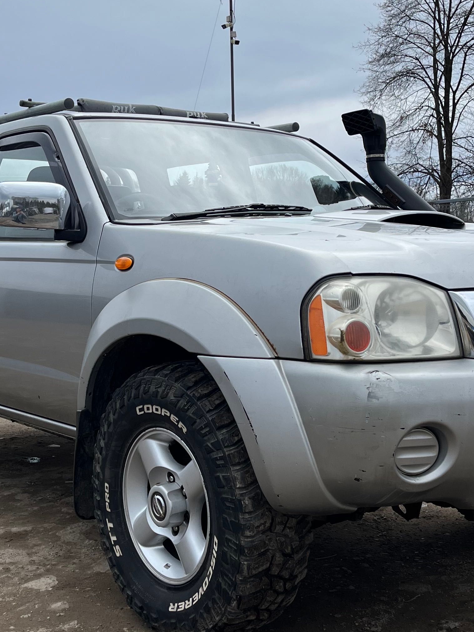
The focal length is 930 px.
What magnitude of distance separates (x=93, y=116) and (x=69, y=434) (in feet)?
4.26

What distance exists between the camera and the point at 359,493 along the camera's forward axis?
2.49 m

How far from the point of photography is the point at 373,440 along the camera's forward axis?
242 centimetres

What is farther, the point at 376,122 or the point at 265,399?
the point at 376,122

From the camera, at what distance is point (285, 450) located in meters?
2.51

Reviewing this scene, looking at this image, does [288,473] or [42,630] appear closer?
[288,473]

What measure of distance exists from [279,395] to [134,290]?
2.53 feet

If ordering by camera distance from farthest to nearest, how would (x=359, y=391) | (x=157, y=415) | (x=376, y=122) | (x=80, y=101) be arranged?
(x=376, y=122), (x=80, y=101), (x=157, y=415), (x=359, y=391)

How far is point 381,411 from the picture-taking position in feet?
7.90

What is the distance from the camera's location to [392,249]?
2659 millimetres

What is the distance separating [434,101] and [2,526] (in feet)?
99.8

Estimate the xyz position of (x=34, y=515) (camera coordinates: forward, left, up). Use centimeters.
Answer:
(452, 98, -96)

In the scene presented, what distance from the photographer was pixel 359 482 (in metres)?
2.47

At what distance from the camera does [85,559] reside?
12.5 ft

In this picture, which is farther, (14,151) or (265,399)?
(14,151)

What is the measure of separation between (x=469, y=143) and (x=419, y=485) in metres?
30.1

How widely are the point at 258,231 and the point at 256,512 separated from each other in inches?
33.9

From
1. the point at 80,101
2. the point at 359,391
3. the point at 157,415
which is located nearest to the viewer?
the point at 359,391

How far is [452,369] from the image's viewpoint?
2499mm

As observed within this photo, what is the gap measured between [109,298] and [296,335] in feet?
3.10

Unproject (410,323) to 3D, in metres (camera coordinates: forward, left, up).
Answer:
(2.55, -0.48, -0.02)

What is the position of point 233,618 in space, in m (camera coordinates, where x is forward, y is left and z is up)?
(2.72, 0.01, -0.88)

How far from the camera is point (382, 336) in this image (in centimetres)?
250
